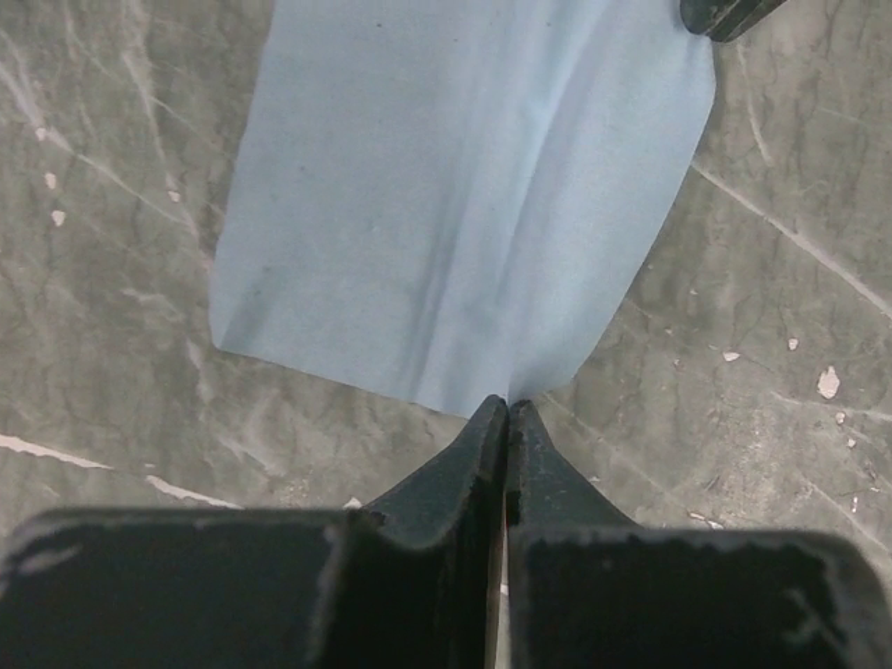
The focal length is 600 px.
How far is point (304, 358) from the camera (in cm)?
17.4
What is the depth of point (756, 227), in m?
0.17
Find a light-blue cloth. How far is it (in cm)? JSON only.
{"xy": [473, 133], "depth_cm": 16.7}
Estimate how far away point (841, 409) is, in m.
0.17
